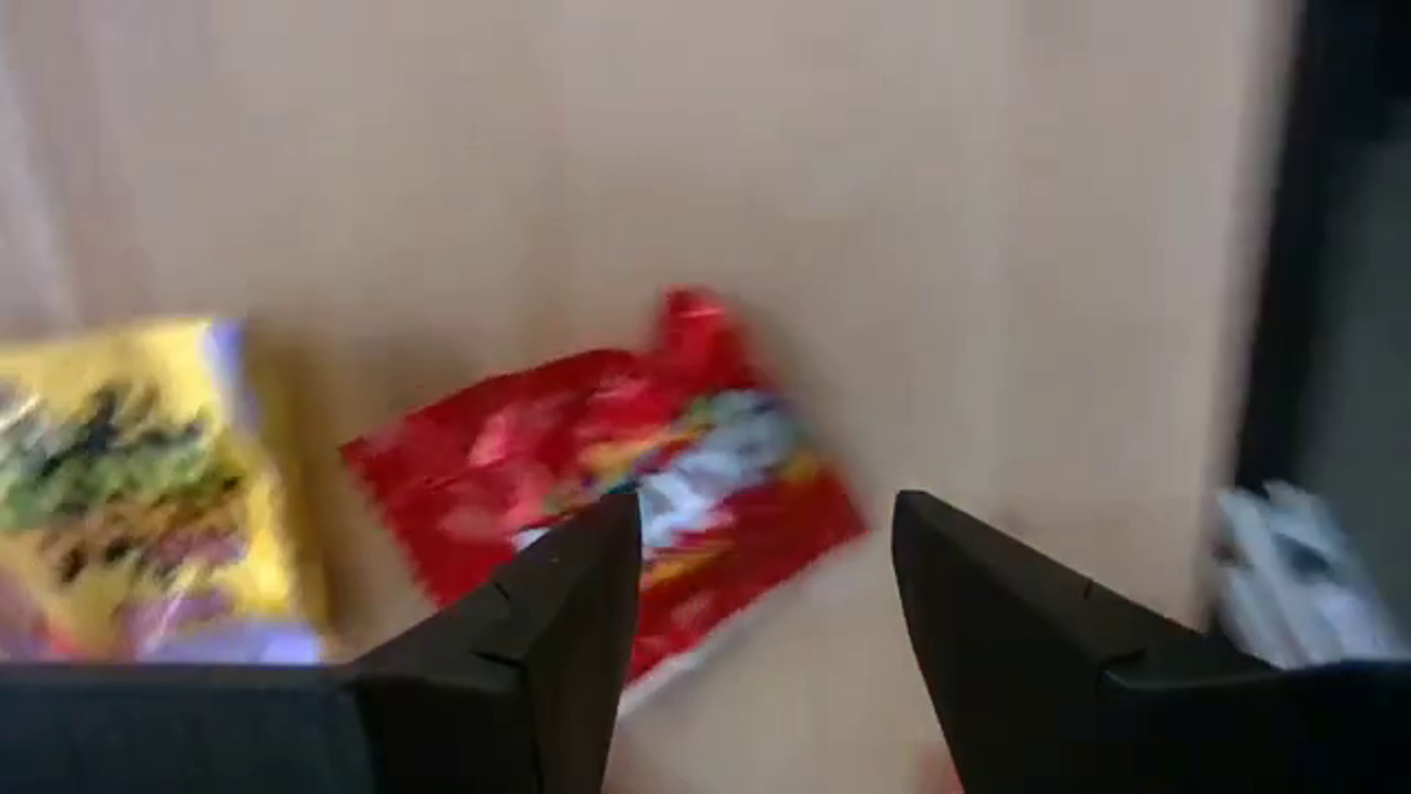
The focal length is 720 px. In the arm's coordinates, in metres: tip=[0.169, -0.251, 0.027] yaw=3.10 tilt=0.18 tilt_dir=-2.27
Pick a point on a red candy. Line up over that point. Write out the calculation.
Red candy: at (688, 464)
Spot straight below the gripper: (745, 470)
Gap right in the image ≈ -0.011 m
Gap up in the image ≈ 0.002 m
Image right, in the arm's axes = (cos(yaw), sin(yaw)) = (cos(3.10), sin(3.10)) = (-0.999, 0.042)
Image up, in the arm's axes = (-sin(yaw), cos(yaw)) = (-0.042, -0.999)
Move = gap right × image right + gap up × image up = -0.011 × (-0.999, 0.042) + 0.002 × (-0.042, -0.999) = (0.011, -0.002) m
New position = tip + move = (0.169, -0.251) + (0.011, -0.002) = (0.180, -0.253) m
Length of the move = √(0.011² + (-0.002)²) = 0.011 m
Lined up before moving (within 0.02 m)? 0.011 < 0.02, so yes
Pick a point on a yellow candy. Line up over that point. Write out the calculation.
Yellow candy: at (139, 490)
Spot straight below the gripper: (745, 470)
Gap right in the image ≈ -0.107 m
Gap up in the image ≈ 0.002 m
Image right, in the arm's axes = (cos(yaw), sin(yaw)) = (cos(3.10), sin(3.10)) = (-0.999, 0.042)
Image up, in the arm's axes = (-sin(yaw), cos(yaw)) = (-0.042, -0.999)
Move = gap right × image right + gap up × image up = -0.107 × (-0.999, 0.042) + 0.002 × (-0.042, -0.999) = (0.107, -0.006) m
New position = tip + move = (0.169, -0.251) + (0.107, -0.006) = (0.276, -0.257) m
Length of the move = √(0.107² + (-0.006)²) = 0.107 m
Lined up before moving (within 0.02 m)? 0.107 ≥ 0.02, so no
